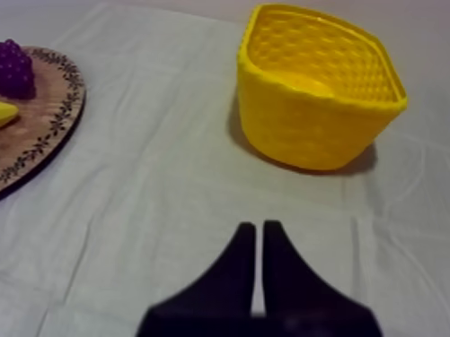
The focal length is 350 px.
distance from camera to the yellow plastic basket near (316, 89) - 49.8 centimetres
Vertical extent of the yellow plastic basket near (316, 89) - 10.7 centimetres
